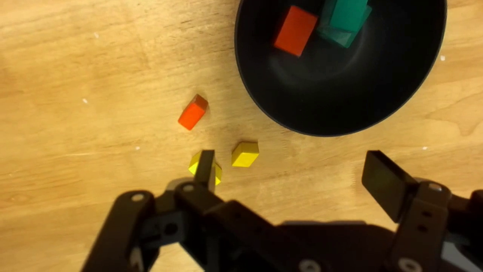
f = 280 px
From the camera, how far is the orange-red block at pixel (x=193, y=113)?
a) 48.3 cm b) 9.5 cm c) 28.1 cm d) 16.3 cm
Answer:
c)
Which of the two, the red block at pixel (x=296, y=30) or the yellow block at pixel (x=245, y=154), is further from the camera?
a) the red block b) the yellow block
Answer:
b)
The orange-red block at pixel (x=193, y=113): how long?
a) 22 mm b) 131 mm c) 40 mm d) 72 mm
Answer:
c)
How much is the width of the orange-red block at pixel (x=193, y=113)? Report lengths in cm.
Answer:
1.9 cm.
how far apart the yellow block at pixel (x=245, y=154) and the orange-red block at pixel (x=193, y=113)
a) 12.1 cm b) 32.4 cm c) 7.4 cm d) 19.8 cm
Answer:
c)
